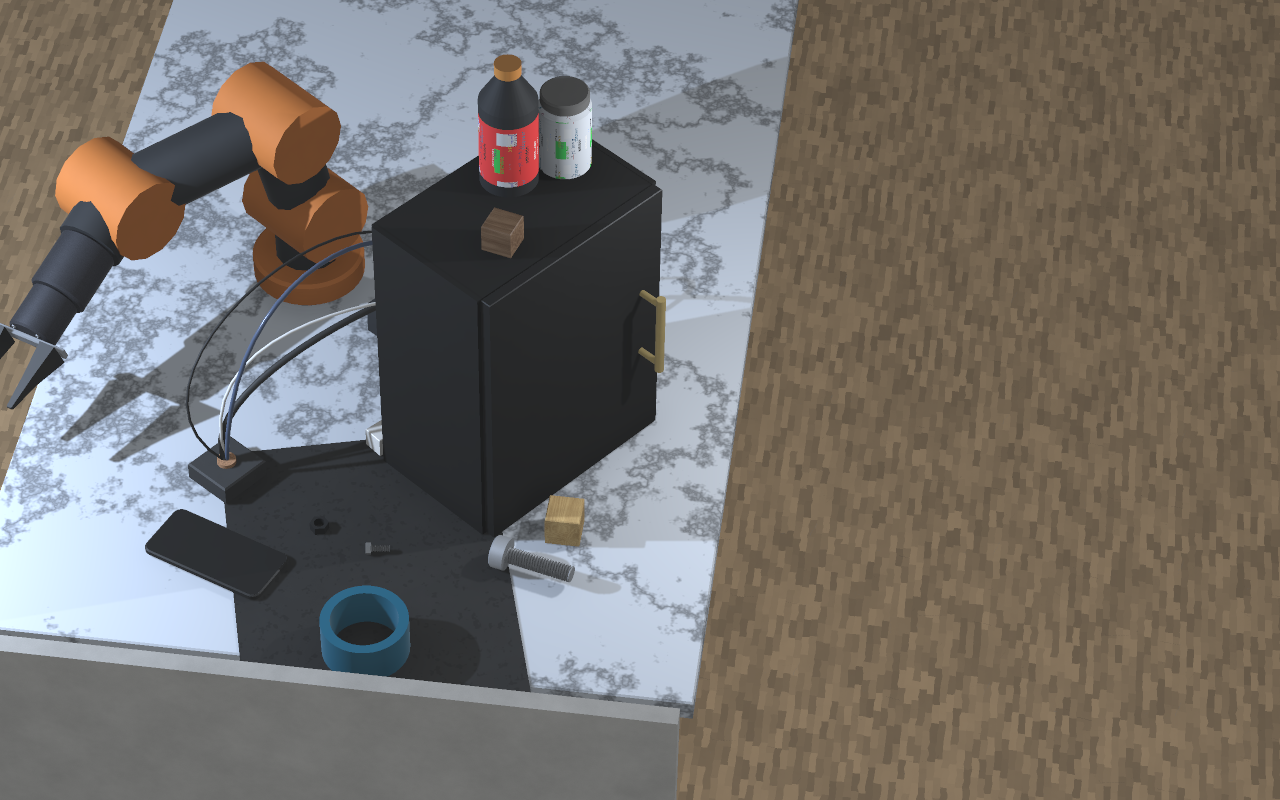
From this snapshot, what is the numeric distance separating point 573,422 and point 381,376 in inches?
8.87

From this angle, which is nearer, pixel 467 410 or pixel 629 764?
pixel 629 764

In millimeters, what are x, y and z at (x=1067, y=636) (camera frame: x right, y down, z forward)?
(596, 330, 4773)

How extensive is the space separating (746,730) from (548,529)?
0.839 m

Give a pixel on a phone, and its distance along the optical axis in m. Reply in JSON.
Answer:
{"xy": [217, 554], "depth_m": 3.886}

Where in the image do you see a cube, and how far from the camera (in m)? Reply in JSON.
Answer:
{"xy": [564, 520], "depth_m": 3.891}

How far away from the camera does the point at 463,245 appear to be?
3.725m

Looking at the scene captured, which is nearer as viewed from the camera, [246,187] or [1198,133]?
[246,187]

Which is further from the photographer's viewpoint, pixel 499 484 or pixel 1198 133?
pixel 1198 133

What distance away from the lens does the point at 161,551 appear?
12.755 feet

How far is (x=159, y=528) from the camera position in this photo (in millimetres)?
3913

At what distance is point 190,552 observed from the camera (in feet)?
12.754

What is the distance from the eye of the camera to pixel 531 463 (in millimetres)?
3894

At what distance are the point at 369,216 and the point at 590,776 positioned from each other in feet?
3.755

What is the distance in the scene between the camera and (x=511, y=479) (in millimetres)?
3880

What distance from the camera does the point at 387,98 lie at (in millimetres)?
4465

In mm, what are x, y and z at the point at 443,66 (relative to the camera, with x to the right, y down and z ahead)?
(-259, -440, 4512)

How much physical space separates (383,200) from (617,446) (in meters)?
0.525

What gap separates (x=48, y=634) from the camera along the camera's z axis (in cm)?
381.3
